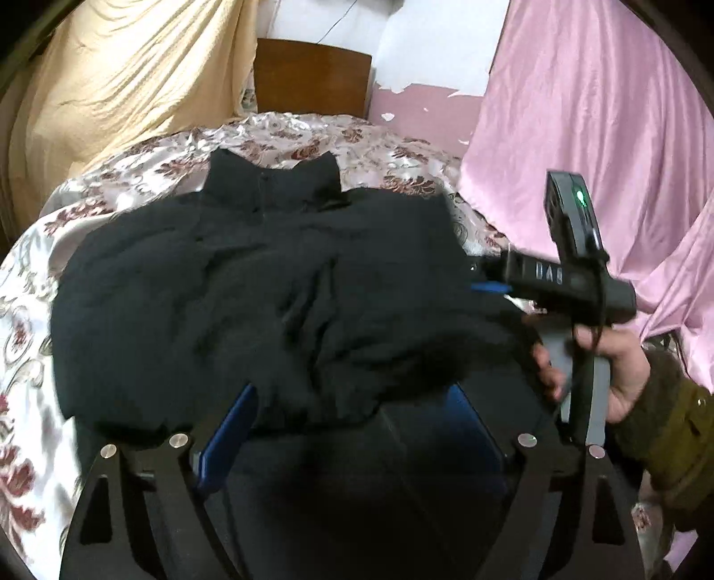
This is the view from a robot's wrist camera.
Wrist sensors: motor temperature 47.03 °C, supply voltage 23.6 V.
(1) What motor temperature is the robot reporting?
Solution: The motor temperature is 47.03 °C.
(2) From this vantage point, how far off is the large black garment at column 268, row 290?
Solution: 19.8 centimetres.
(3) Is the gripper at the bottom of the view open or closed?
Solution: Open
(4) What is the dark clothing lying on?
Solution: A bed with a floral cover
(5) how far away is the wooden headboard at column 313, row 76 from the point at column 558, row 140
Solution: 130.8 centimetres.
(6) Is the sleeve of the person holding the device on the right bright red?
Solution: No, the sleeve is olive green.
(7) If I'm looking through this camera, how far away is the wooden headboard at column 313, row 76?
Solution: 111.1 centimetres.
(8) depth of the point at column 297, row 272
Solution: 21.5 centimetres.
